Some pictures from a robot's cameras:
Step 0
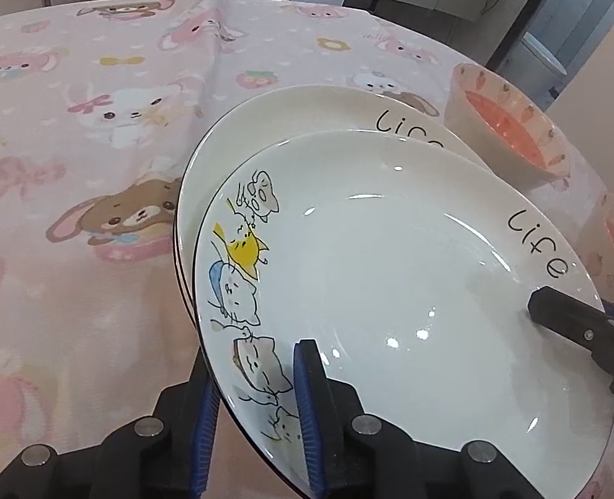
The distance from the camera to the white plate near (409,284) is eighteen centimetres.
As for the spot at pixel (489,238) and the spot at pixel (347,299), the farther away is the spot at pixel (489,238).
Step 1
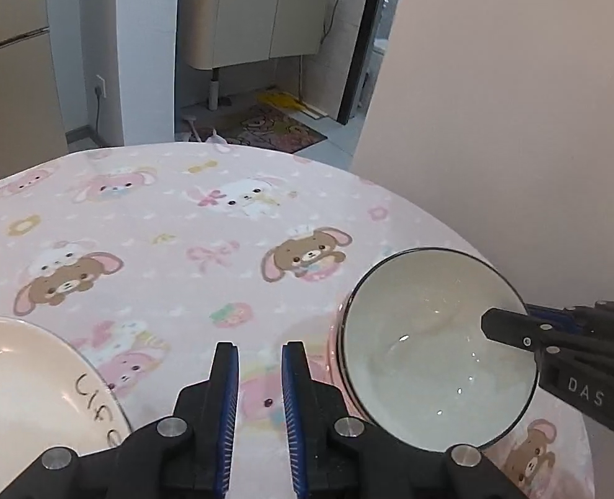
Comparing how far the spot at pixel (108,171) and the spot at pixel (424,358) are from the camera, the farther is the spot at pixel (108,171).
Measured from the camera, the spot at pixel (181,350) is twenty-four centimetres away.
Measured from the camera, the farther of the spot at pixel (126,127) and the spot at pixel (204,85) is the spot at pixel (204,85).
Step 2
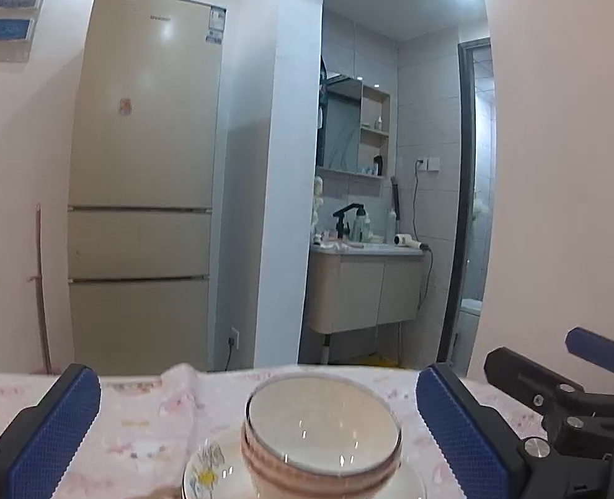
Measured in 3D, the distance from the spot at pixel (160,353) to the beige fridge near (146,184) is sixty-one centimetres.
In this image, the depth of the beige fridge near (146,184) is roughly one hundred twenty centimetres.
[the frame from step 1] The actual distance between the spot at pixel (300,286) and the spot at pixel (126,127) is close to one hundred thirty-one centimetres.
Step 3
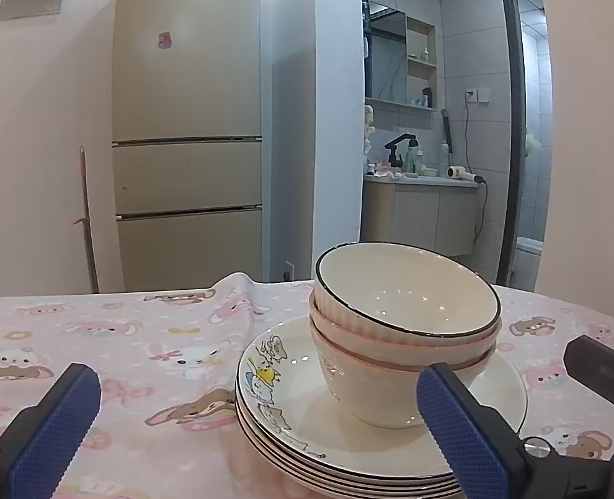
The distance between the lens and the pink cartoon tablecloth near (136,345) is thirty-five centimetres.
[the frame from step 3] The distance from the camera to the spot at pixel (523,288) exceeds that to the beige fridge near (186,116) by one hundred fourteen centimetres.
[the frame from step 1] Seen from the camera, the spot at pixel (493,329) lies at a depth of twenty centimetres.
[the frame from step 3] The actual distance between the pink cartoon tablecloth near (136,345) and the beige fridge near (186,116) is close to one hundred centimetres.
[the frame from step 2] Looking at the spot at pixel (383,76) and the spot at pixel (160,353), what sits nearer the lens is the spot at pixel (160,353).
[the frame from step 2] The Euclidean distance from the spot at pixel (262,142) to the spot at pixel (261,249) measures forty-six centimetres.
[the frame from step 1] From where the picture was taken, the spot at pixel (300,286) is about thirty-one centimetres away.
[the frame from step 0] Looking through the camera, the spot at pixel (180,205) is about fourteen centimetres away.
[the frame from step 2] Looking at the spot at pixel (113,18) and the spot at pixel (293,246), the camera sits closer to the spot at pixel (113,18).
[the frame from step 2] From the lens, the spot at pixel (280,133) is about one hundred fifty-four centimetres away.
